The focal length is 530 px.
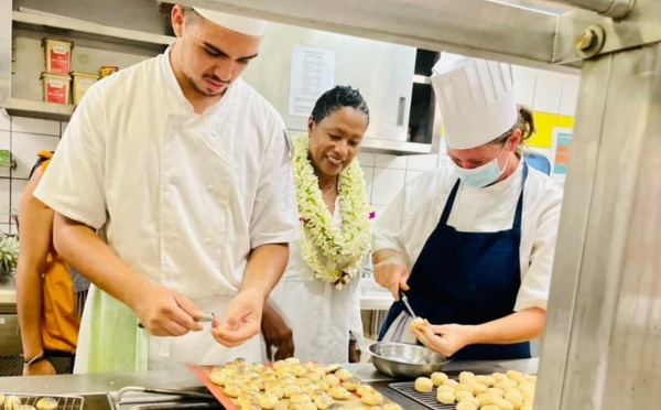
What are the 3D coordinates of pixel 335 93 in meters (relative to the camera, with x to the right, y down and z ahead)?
(0.02, -0.41, 1.97)

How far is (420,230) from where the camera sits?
159cm

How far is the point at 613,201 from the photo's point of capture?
0.34 m

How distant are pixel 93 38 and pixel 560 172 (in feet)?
9.34

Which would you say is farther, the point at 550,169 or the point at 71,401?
the point at 550,169

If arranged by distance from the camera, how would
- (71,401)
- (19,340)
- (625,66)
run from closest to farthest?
(625,66) < (71,401) < (19,340)

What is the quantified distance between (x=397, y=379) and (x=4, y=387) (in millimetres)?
774

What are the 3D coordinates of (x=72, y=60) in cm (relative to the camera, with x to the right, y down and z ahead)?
(-115, -64, 236)

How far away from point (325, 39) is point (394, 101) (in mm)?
473

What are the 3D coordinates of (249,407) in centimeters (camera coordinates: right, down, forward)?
(-14, 35, 93)

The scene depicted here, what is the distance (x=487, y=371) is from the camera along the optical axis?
1.32 metres

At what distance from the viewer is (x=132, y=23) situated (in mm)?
2479

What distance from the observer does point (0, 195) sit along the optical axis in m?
2.37

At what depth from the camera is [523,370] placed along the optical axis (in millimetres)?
1351

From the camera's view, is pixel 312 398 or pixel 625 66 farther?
pixel 312 398

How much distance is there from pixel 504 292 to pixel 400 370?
1.27 ft

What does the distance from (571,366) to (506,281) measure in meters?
1.05

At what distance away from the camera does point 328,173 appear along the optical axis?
6.45ft

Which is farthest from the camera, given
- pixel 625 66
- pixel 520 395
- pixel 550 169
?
pixel 550 169

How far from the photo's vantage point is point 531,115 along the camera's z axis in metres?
1.55

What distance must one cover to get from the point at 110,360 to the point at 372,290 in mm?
1746

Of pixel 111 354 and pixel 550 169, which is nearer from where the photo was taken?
pixel 111 354

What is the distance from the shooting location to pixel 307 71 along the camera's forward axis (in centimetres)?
257
